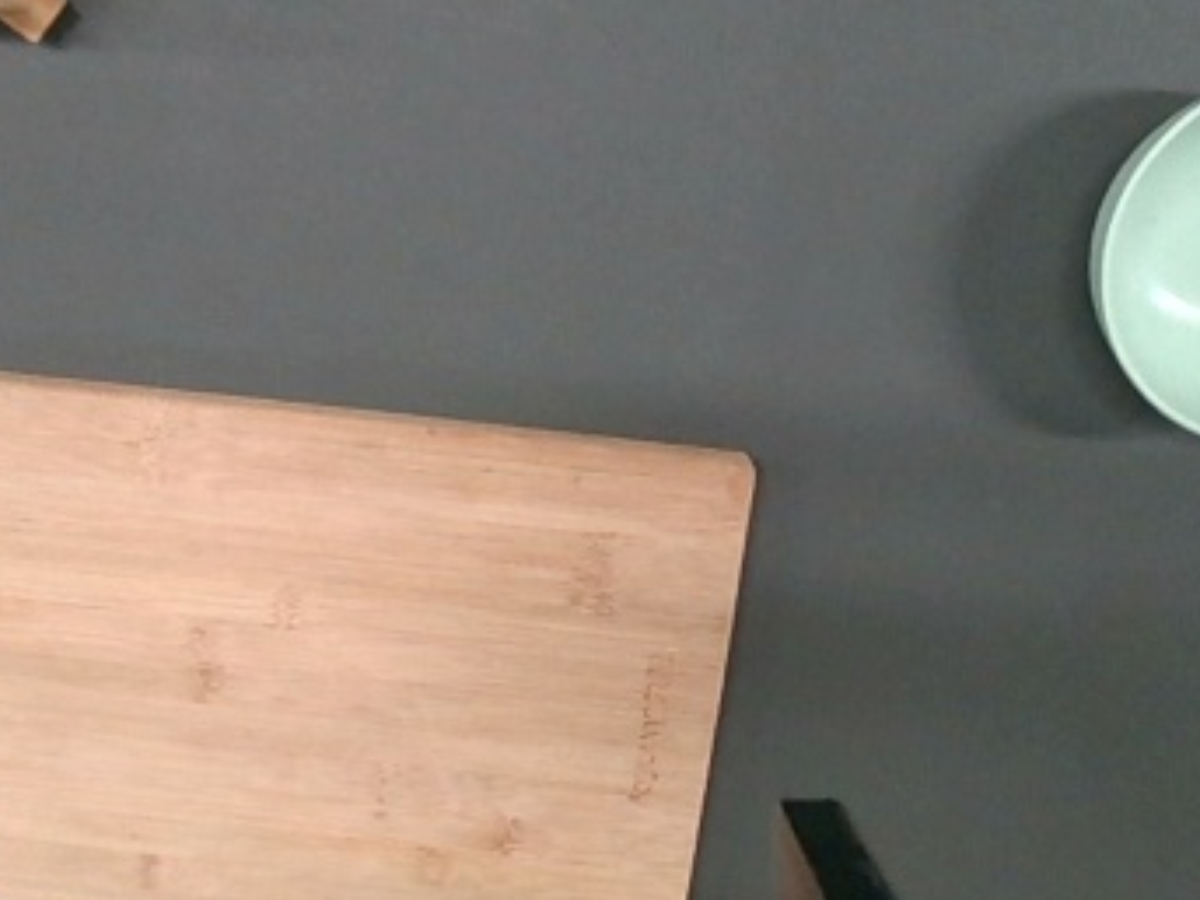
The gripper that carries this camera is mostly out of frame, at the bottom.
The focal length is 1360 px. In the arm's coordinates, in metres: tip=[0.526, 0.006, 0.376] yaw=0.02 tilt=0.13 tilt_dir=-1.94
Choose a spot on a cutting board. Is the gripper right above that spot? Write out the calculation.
Cutting board: at (337, 667)
Spot straight below the gripper: (491, 332)
Gap right in the picture ≈ -0.067 m
Gap up in the picture ≈ -0.138 m
Picture right, in the arm's axes = (cos(yaw), sin(yaw)) = (cos(0.02), sin(0.02)) = (1.000, 0.020)
Picture up, in the arm's axes = (-sin(yaw), cos(yaw)) = (-0.020, 1.000)
Move = gap right * picture right + gap up * picture up = -0.067 * (1.000, 0.020) + (-0.138) * (-0.020, 1.000) = (-0.064, -0.139) m
Target = tip + move = (0.526, 0.006) + (-0.064, -0.139) = (0.462, -0.133) m
Distance to move = sqrt((-0.064)^2 + (-0.139)^2) = 0.153 m
Lined up (within 0.02 m)? 0.153 >= 0.02, so no
